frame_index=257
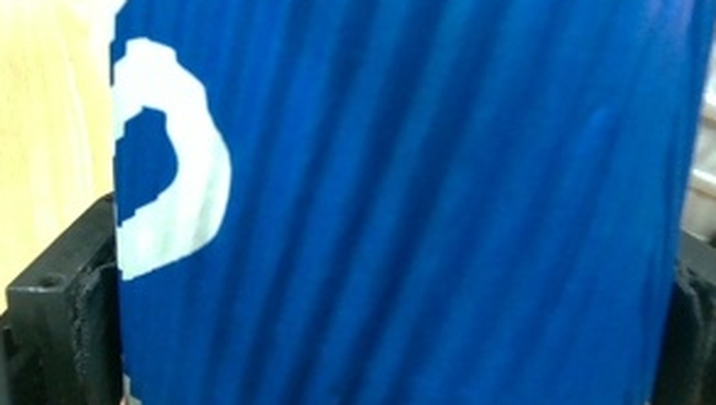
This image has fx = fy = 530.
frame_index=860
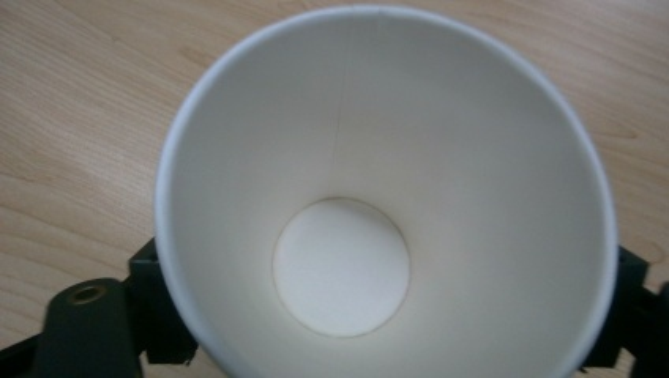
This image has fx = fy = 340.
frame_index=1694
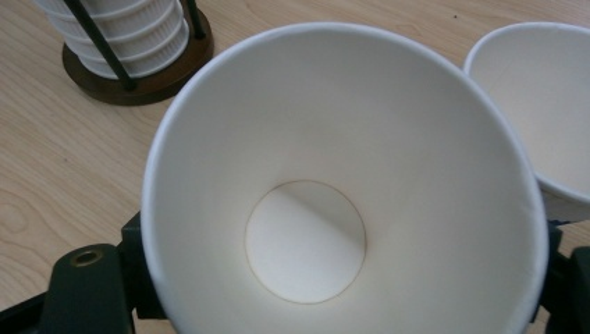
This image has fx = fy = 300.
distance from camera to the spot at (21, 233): 16.8 cm
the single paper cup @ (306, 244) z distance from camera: 12.3 cm
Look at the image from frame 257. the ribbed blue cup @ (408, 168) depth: 4.8 cm
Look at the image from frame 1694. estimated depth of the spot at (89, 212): 17.5 cm
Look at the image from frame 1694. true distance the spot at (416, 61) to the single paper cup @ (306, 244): 8.2 cm
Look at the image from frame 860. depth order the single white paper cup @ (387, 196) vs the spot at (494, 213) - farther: the single white paper cup @ (387, 196)
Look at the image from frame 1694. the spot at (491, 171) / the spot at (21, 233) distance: 22.4 cm
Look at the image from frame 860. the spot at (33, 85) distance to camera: 16.6 cm
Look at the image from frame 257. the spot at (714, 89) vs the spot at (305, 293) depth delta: 4.7 cm
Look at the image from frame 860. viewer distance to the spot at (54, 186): 14.7 cm
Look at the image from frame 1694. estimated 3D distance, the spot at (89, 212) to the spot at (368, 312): 16.5 cm
